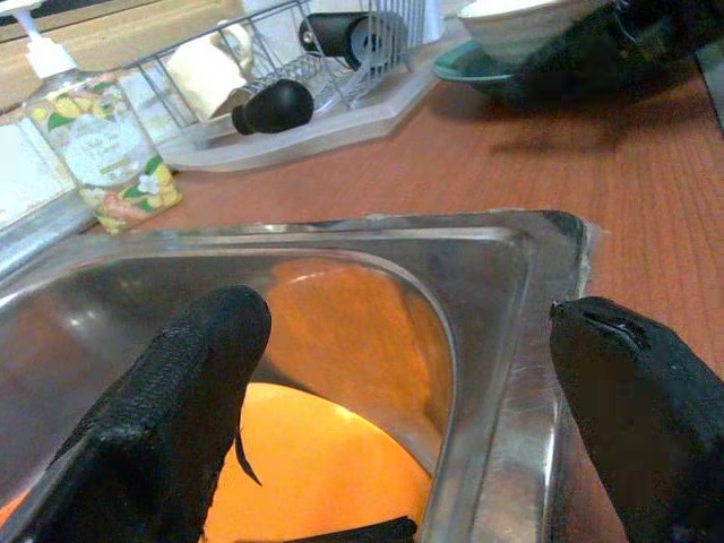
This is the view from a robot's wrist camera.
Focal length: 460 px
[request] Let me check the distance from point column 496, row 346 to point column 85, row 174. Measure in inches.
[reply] Roughly 15.0 inches
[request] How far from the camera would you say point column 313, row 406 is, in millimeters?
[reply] Roughly 344 millimeters
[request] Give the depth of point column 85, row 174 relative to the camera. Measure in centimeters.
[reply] Roughly 38.8 centimeters
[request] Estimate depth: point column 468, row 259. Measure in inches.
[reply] Roughly 8.1 inches
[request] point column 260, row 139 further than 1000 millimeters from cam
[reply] No
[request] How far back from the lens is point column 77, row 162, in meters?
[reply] Roughly 0.383 meters
